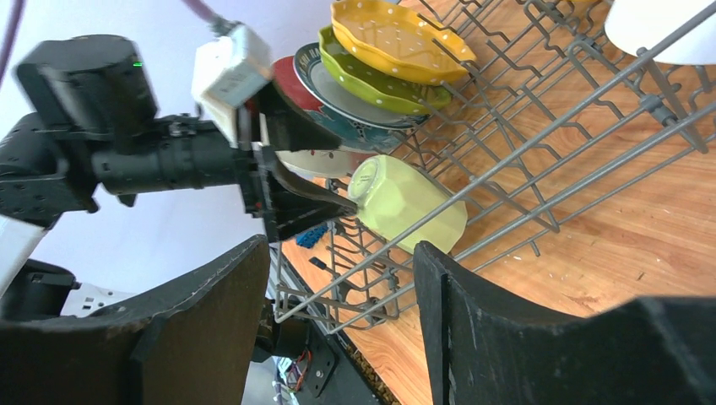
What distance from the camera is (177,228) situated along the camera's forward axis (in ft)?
2.49

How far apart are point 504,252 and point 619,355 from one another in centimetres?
37.2

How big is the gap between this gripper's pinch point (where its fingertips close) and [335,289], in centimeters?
31.7

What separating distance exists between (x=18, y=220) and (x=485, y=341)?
1.221 feet

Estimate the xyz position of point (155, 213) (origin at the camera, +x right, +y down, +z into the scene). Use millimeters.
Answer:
(-403, 26, 730)

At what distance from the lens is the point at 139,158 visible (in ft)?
0.90

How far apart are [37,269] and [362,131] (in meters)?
0.44

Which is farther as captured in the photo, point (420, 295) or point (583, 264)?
point (583, 264)

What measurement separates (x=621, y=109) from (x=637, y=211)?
0.346 feet

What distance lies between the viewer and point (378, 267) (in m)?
0.50

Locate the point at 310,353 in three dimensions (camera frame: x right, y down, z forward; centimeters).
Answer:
(-7.0, 24.5, 57.9)

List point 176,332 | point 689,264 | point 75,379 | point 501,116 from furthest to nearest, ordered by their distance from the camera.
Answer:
point 501,116
point 689,264
point 176,332
point 75,379

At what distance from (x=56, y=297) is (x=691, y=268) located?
63.3cm

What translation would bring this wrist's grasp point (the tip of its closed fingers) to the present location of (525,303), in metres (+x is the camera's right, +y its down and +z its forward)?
(0.044, 0.005, -0.068)

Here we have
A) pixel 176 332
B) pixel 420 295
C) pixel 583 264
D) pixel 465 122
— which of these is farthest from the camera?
pixel 465 122

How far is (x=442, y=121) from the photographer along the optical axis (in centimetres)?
53.7

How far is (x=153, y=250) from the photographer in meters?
0.75

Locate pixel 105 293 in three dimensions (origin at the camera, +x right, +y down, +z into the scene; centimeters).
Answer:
(-32.5, 12.1, 46.8)

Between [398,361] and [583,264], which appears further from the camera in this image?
[398,361]

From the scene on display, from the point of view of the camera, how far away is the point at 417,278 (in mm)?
134

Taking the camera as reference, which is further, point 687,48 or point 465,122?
point 465,122

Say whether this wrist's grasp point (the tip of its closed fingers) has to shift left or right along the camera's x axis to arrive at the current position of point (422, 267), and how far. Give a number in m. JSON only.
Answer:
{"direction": "right", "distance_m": 0.029}

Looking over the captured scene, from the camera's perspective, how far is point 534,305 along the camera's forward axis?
7.9cm

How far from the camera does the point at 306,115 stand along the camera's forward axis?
1.187 feet

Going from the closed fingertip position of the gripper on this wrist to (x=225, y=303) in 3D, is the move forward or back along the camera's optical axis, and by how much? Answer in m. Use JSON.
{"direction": "back", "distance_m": 0.049}

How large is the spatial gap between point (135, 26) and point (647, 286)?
0.80m

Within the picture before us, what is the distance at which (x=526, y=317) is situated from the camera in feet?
0.22
